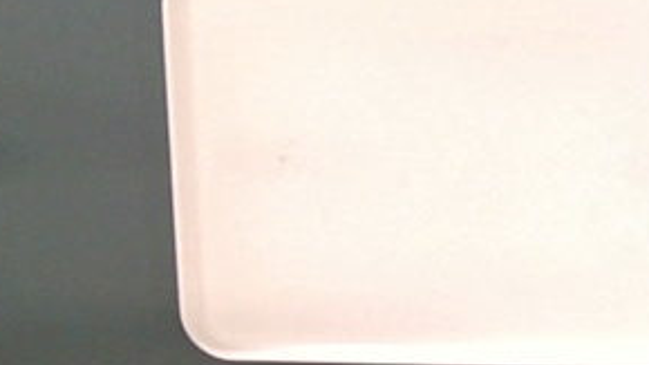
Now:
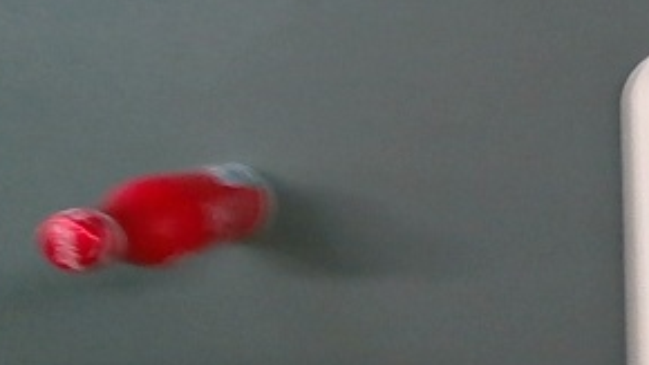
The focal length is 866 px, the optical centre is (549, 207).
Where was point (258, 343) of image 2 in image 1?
out of view
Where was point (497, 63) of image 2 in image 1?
out of view
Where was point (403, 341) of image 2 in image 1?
out of view
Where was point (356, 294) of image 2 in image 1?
out of view
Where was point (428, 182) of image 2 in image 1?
out of view
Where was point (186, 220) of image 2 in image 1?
out of view
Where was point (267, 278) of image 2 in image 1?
out of view
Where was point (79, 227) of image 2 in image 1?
out of view
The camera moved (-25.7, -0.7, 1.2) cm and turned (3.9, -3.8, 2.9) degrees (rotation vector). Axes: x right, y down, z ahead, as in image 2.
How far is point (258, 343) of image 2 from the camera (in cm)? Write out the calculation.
In image 1: out of view, so can't triangulate
Depth by eye ≈ 58.0 cm
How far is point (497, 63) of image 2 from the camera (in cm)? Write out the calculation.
In image 1: out of view, so can't triangulate
Depth by eye ≈ 54.9 cm
